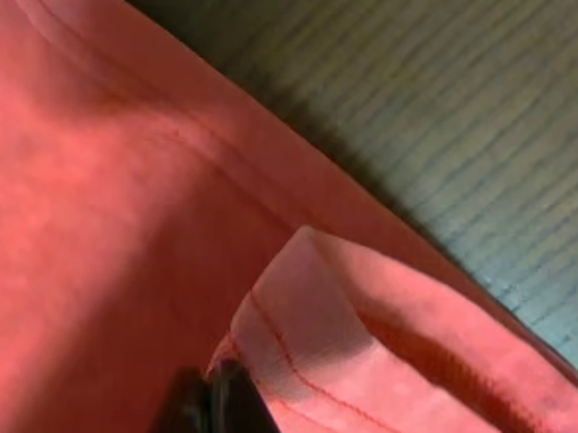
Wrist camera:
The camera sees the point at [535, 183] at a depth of 0.153 m.
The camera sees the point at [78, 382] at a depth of 0.170 m.
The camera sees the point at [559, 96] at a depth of 0.148 m.
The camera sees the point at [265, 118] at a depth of 0.149 m.
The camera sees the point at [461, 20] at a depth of 0.144 m.
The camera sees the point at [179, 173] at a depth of 0.154 m.
